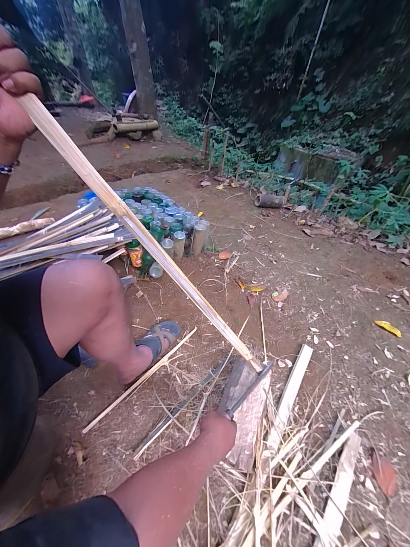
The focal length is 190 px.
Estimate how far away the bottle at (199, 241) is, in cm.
109.8
